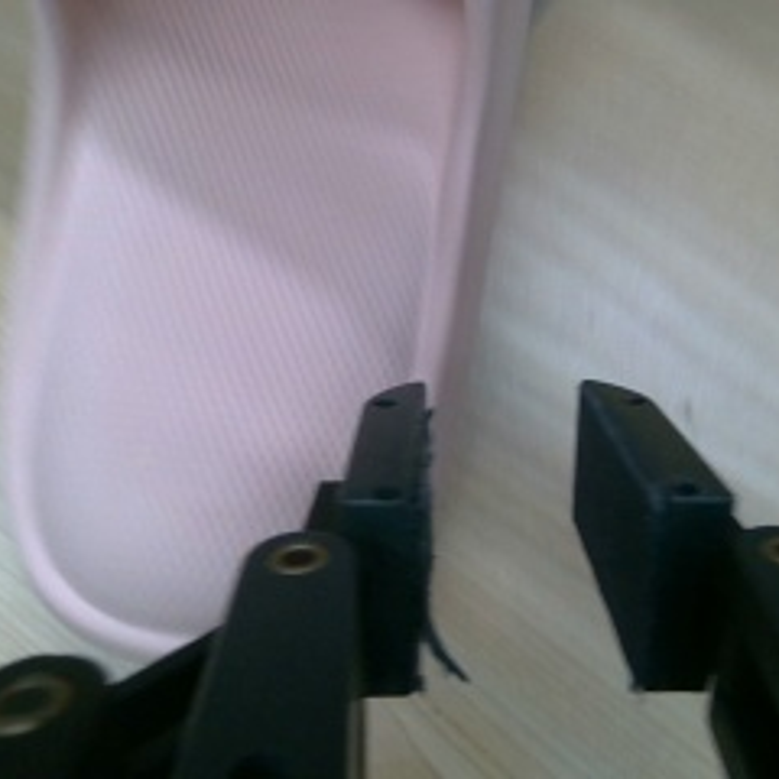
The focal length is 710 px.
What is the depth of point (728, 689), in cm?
7.1
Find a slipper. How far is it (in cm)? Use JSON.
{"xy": [264, 134], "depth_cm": 16.8}
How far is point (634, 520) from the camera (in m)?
0.078
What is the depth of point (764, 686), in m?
0.064
